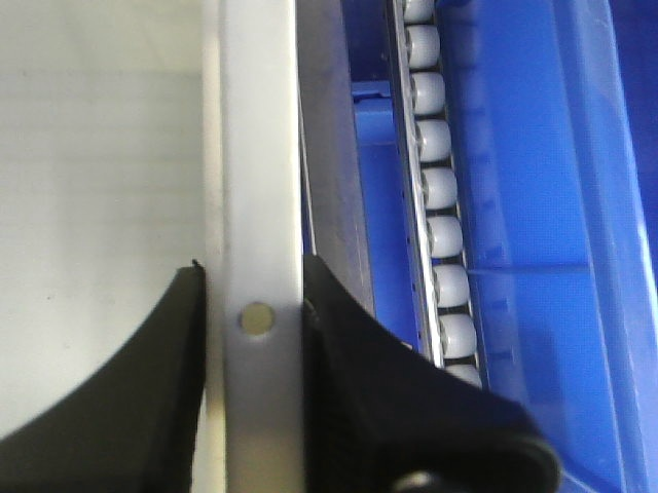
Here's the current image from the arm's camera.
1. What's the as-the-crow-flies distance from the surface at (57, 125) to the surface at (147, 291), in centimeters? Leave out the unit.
10.7
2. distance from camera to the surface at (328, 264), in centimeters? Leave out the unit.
29.5
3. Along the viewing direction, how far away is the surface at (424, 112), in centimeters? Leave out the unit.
35.3
